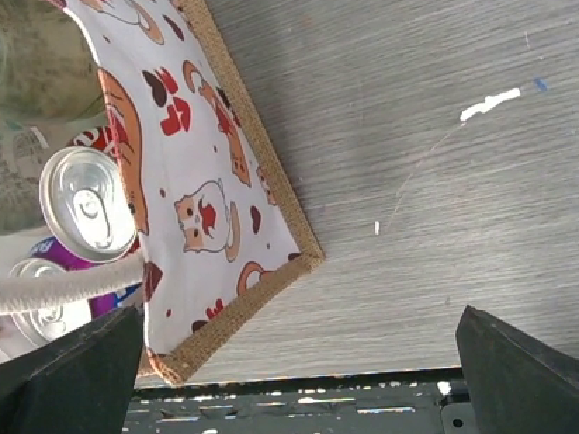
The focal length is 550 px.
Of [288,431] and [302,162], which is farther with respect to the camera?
[288,431]

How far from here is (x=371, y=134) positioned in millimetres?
313

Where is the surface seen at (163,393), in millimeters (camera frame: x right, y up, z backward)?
(-99, -140, -430)

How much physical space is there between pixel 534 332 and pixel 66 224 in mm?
256

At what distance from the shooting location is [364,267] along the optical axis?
0.335m

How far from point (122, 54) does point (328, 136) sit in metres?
0.142

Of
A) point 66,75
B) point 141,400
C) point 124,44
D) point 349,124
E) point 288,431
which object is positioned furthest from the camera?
point 141,400

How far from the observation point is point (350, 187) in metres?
0.325

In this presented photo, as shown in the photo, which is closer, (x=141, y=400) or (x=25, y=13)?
(x=25, y=13)

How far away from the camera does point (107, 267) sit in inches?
7.35

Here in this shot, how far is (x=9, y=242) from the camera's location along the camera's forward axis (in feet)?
0.969

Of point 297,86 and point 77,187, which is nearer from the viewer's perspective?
point 77,187

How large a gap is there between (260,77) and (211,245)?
0.410 feet

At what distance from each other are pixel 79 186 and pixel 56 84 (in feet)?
0.143

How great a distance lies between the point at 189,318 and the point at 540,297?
19.5cm

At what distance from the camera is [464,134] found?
0.294 m

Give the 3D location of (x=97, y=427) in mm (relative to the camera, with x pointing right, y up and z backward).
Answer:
(-42, -46, -120)

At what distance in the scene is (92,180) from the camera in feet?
0.806

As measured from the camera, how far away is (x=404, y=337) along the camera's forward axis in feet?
1.109

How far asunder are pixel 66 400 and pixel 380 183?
240 millimetres

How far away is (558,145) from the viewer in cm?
27.9

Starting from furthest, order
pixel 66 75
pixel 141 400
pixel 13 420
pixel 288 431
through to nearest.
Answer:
pixel 141 400
pixel 288 431
pixel 66 75
pixel 13 420

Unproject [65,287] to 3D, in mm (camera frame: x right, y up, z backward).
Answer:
(-67, -21, -167)
